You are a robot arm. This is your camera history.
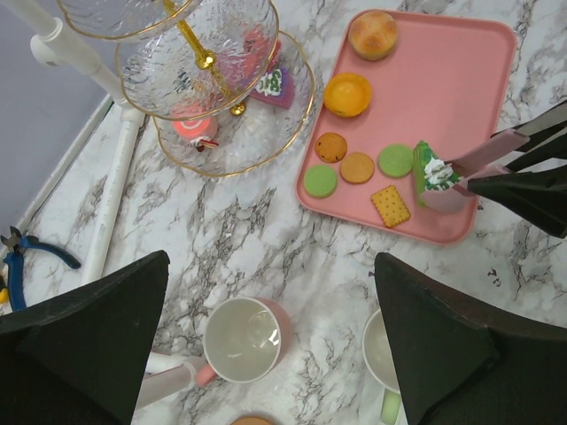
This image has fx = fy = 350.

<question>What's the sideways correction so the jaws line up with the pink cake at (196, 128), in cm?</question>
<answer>Left 11.9 cm</answer>
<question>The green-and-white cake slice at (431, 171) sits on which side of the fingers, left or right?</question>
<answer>Right</answer>
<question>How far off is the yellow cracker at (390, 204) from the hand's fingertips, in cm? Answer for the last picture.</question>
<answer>31.4 cm</answer>
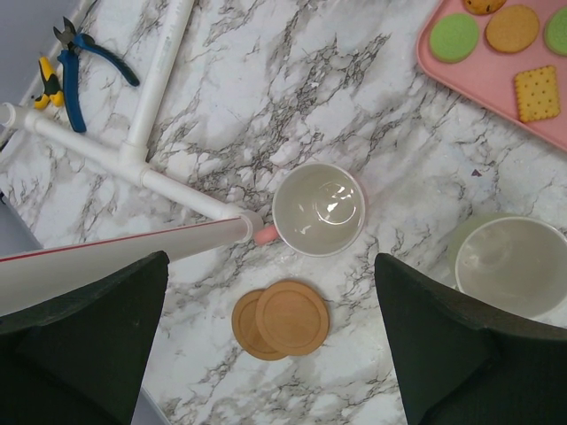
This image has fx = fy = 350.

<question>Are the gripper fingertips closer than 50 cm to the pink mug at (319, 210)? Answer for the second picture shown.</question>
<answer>Yes</answer>
